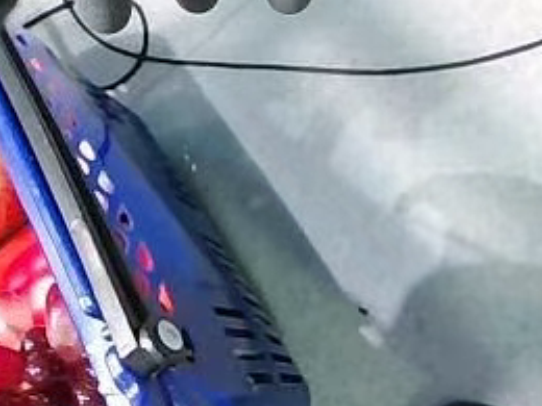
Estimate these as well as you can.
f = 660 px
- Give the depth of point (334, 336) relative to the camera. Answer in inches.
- 23.9 in.
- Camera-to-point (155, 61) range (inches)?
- 29.4 in.
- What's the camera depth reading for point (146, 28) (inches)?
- 29.9 in.
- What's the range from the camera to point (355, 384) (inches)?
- 23.3 in.
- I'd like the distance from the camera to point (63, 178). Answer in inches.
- 9.9 in.
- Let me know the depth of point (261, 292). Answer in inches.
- 25.2 in.
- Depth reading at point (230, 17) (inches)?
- 28.5 in.
